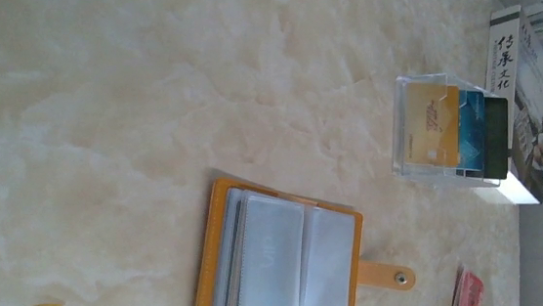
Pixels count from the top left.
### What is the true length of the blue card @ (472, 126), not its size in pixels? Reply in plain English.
I make the blue card @ (472, 126) about 3.4 in.

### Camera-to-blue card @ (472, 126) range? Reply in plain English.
15.9 in or so.

